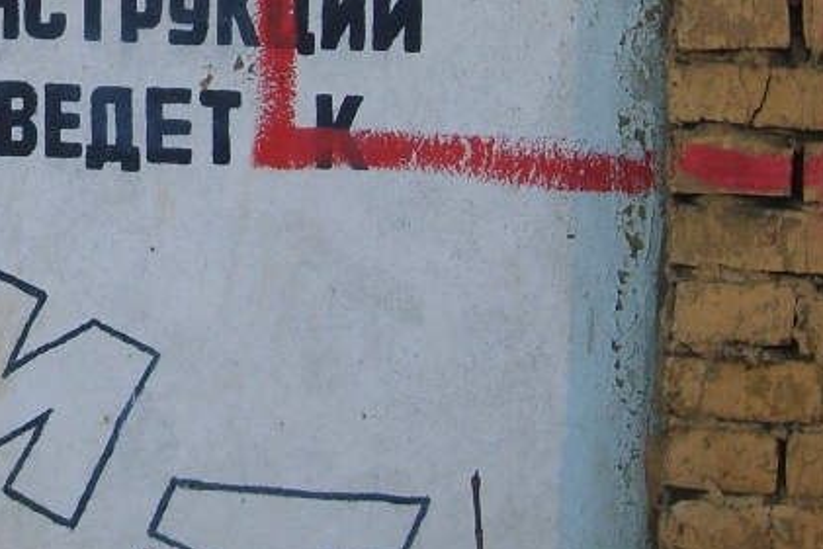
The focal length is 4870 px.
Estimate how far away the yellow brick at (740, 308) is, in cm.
524.8
